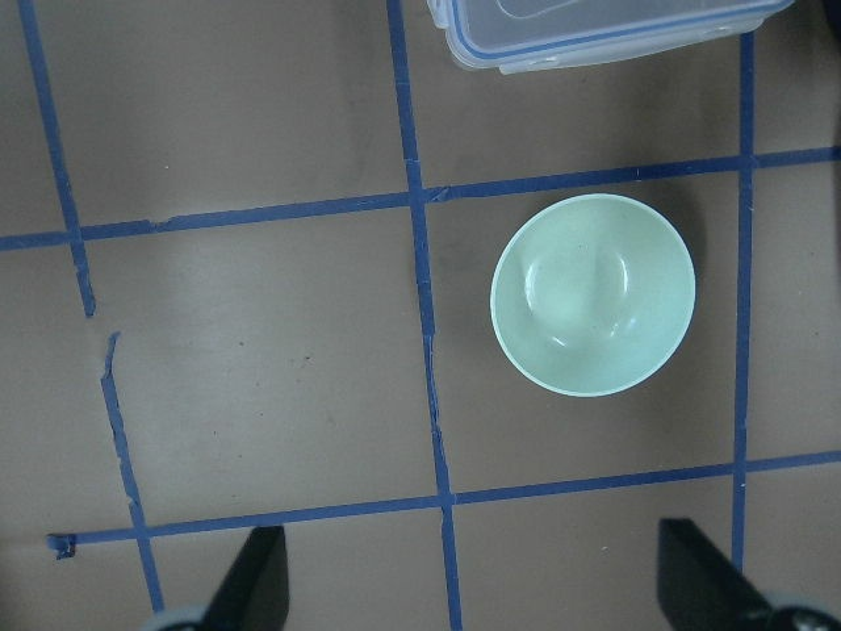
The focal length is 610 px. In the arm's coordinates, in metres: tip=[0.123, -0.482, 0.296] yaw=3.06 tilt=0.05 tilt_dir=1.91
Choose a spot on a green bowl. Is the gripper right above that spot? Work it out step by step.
Green bowl: at (594, 279)
Going straight down, the gripper lands at: (430, 328)
Error right in the picture ≈ 0.121 m
Error up in the picture ≈ 0.035 m
Picture right, in the arm's axes = (cos(yaw), sin(yaw)) = (cos(3.06), sin(3.06)) = (-0.997, 0.082)
Picture up, in the arm's axes = (-sin(yaw), cos(yaw)) = (-0.082, -0.997)
Move = error right · picture right + error up · picture up = 0.121 · (-0.997, 0.082) + 0.035 · (-0.082, -0.997) = (-0.124, -0.025) m
Target = tip + move = (0.123, -0.482) + (-0.124, -0.025) = (-0.001, -0.507) m
Distance to move = √((-0.124)² + (-0.025)²) = 0.126 m
Lined up (within 0.02 m)? 0.126 ≥ 0.02, so no
